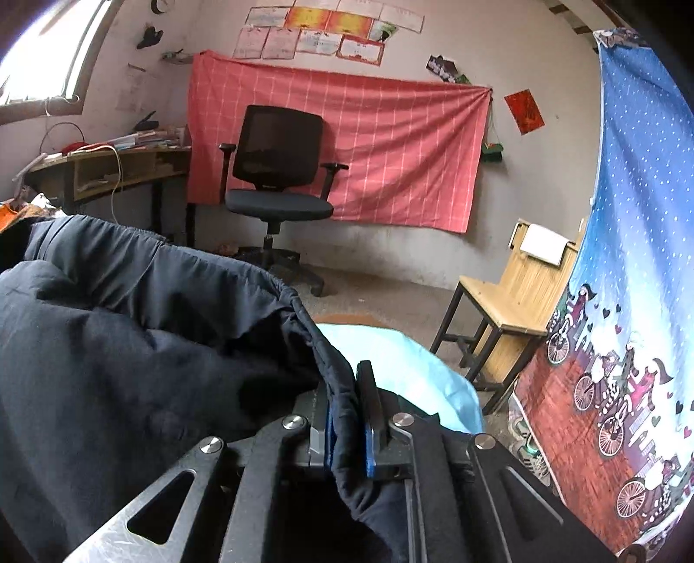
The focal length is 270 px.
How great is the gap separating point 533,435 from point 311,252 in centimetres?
157.0

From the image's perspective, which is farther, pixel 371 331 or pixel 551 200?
pixel 551 200

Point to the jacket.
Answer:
(130,338)

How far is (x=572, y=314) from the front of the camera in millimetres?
592

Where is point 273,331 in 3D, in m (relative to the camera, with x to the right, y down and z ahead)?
(-0.039, 0.017, 0.143)

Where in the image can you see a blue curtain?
(629, 217)

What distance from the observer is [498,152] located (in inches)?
52.44

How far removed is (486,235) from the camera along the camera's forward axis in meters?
1.725

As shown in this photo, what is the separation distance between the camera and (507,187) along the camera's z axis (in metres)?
1.557

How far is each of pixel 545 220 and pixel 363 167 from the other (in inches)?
60.97

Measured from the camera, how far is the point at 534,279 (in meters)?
0.893

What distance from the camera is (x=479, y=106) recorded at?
1270 mm

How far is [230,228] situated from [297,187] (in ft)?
1.736

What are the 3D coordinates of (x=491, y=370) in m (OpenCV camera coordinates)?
(0.681, 0.331, 1.071)

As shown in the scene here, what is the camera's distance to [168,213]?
1489 mm

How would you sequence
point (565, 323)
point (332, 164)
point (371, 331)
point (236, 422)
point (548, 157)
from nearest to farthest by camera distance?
point (236, 422) < point (371, 331) < point (565, 323) < point (332, 164) < point (548, 157)

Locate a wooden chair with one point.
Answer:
[512, 299]

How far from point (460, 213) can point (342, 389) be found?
5.977 ft

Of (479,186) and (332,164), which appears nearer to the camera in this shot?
(332,164)

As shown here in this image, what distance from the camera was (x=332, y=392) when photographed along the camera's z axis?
8.9 centimetres
